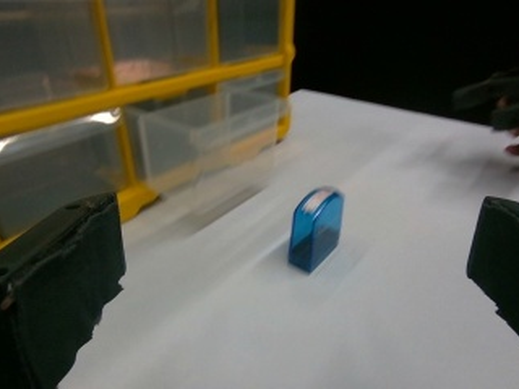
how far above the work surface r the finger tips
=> about 0.136 metres
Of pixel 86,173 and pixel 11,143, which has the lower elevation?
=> pixel 86,173
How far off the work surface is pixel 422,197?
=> about 0.000 metres
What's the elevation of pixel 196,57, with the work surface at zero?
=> about 0.134 metres
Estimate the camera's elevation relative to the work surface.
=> about 0.201 metres
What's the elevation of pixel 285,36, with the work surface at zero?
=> about 0.143 metres
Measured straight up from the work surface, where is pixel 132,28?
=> about 0.167 metres
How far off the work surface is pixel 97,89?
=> about 0.123 metres
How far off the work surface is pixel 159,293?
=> about 0.000 metres
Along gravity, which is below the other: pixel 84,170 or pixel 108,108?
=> pixel 84,170
